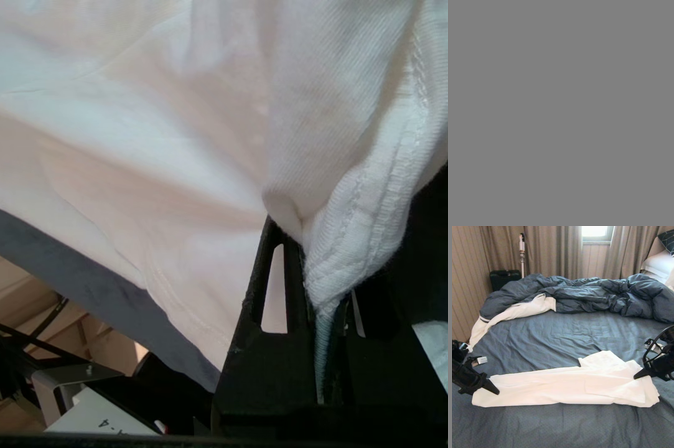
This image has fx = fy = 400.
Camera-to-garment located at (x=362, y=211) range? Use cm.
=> 8.5
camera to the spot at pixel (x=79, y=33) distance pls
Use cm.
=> 19.6
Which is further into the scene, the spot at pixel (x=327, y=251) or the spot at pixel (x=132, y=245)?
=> spot at pixel (x=132, y=245)
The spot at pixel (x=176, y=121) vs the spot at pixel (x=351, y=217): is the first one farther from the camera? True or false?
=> True.
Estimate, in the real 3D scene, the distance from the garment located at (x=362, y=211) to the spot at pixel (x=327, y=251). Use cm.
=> 1.2
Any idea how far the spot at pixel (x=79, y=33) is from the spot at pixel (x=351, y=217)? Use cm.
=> 17.0
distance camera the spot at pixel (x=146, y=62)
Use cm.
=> 17.3
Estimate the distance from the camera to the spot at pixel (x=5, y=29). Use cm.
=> 22.9
